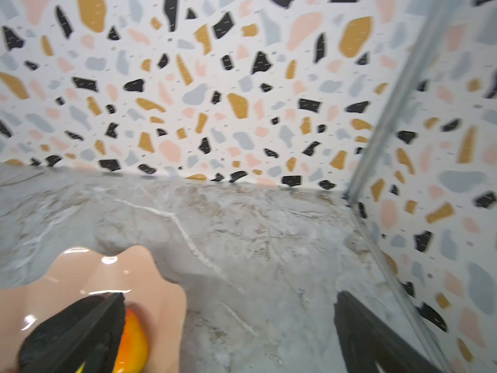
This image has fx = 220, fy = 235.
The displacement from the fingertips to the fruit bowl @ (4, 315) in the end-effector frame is 265 millimeters to the left, 161 millimeters down and 99 millimeters forward.
